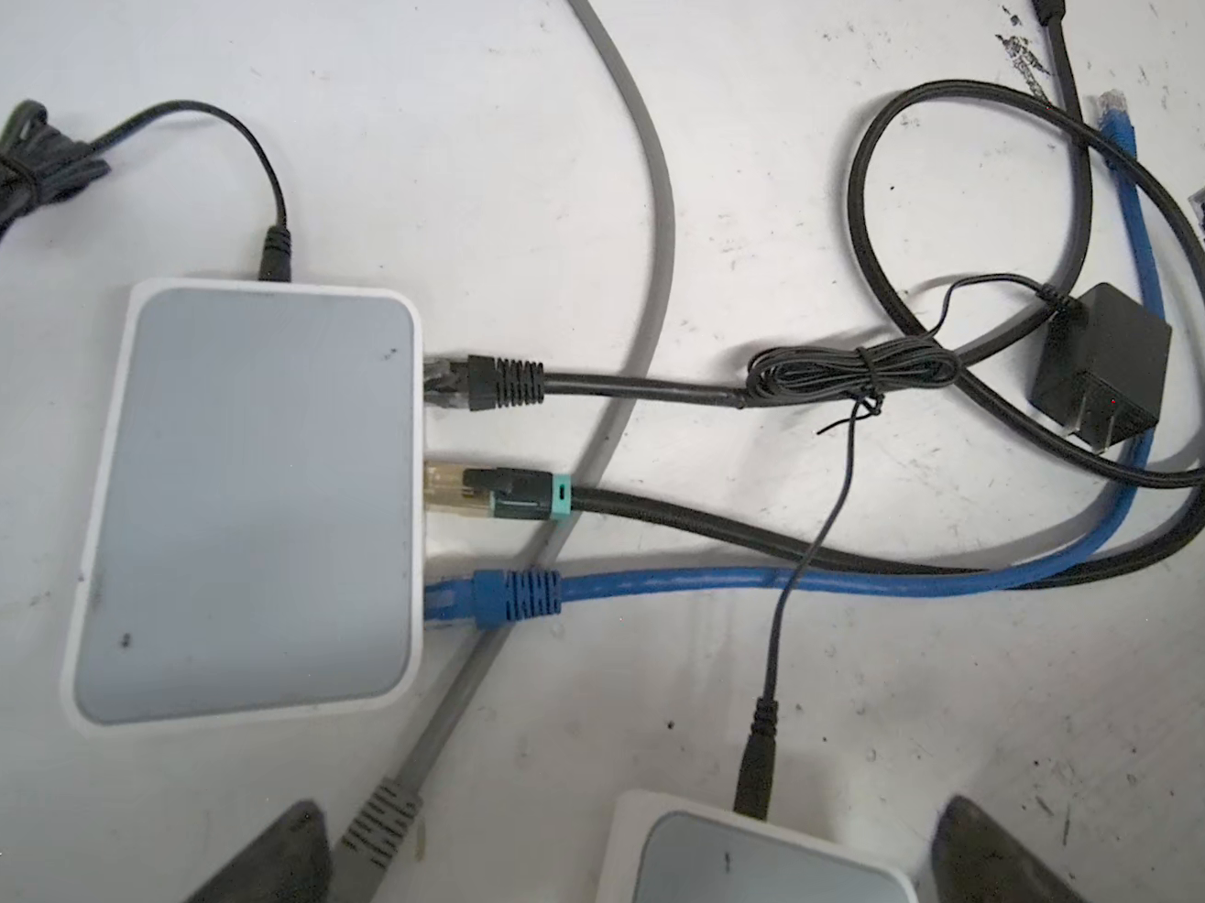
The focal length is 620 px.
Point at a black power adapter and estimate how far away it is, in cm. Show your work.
Position in the image: (1104, 359)
Endpoints: (1066, 427), (1145, 309)
Span in the image = √((1145 − 1066)² + (427 − 309)²) = 142 px
Physical span ≈ 5.6 cm
Depth = focal length × physical span / span in the image = 620 × 5.6 / 142 = 24.5 cm
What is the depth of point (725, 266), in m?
0.233
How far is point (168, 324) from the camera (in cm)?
15.3
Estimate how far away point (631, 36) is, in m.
0.265
